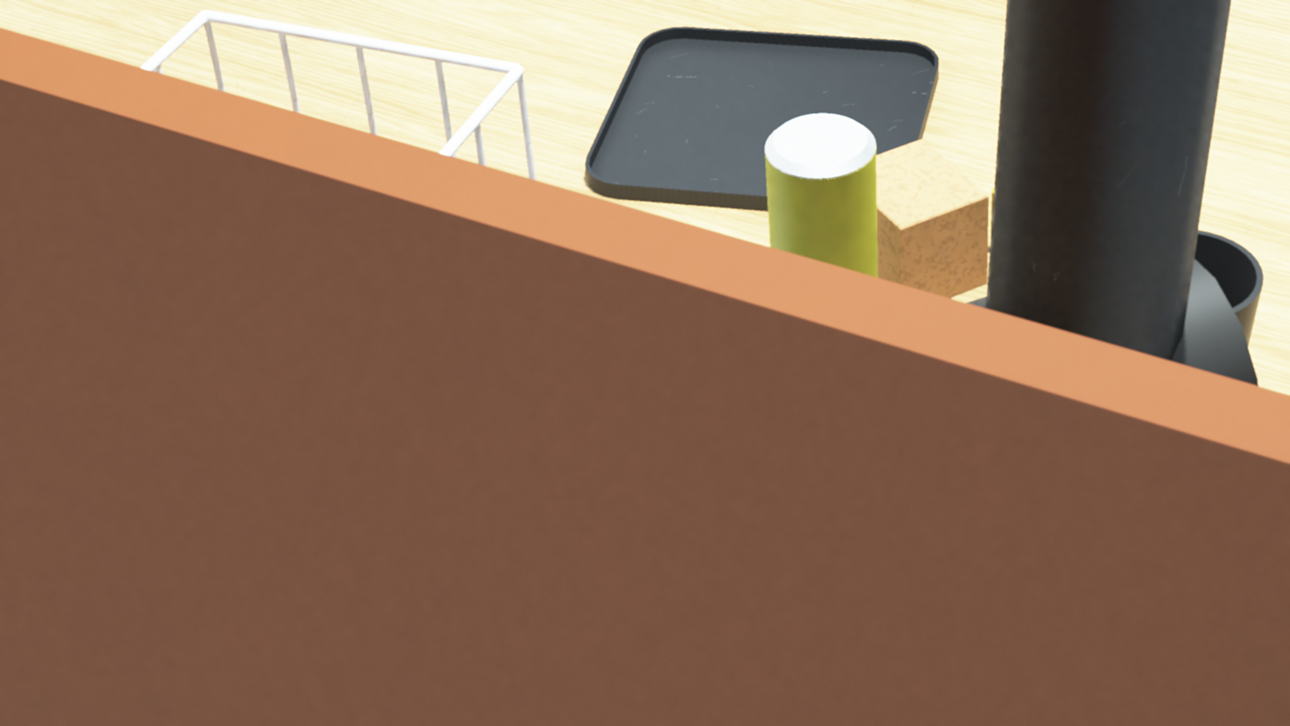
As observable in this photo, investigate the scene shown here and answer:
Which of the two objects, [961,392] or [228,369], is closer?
[961,392]

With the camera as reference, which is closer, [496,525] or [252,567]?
[496,525]

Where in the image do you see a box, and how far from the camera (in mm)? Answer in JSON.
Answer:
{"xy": [930, 222], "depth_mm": 1197}

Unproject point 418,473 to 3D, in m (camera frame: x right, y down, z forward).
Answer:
(-0.059, 0.029, 0.613)

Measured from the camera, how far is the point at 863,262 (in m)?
1.141

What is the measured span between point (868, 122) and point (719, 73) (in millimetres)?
107

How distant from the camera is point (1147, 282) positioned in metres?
0.851

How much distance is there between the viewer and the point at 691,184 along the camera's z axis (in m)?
1.329

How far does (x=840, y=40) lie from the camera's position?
1.428m

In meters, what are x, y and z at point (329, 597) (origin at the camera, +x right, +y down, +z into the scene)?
(-0.090, 0.067, 0.671)

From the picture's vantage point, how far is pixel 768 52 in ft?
4.708

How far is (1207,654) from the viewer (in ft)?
1.640

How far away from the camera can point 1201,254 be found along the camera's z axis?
3.534 feet

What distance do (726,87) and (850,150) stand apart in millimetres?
307

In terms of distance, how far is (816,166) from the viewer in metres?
1.102

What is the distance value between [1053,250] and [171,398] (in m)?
0.342

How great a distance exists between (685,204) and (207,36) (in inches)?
11.01
